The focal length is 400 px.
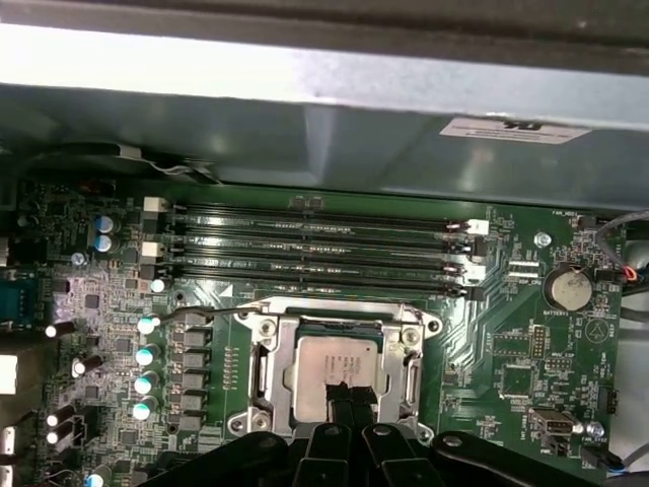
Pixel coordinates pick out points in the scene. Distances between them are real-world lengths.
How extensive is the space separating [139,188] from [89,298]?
0.195ft

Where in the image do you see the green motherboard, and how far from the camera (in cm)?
(507, 346), 20.2 cm

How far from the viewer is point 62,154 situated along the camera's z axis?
0.449ft

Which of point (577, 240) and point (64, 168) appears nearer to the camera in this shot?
point (64, 168)

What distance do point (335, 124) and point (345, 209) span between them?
0.341 ft

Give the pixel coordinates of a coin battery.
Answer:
[567,289]

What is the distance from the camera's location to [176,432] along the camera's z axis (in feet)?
0.65

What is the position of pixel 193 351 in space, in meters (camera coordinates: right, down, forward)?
(-0.064, 0.050, 0.194)

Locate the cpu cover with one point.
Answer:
(266, 370)

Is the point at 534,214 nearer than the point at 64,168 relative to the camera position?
No

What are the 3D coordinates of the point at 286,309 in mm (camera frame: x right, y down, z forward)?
(-19, 30, 197)

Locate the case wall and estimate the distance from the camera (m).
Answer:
(305, 133), 0.117 m

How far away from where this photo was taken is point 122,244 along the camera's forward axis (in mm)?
196

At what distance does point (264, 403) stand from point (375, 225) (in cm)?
10.3

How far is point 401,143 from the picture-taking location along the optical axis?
0.11 metres

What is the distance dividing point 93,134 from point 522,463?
161 millimetres

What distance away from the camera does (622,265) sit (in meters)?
0.18

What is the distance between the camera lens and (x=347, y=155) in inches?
4.82

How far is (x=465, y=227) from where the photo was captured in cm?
18.5

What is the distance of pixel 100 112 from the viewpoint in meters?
0.11

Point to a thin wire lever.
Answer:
[204, 314]
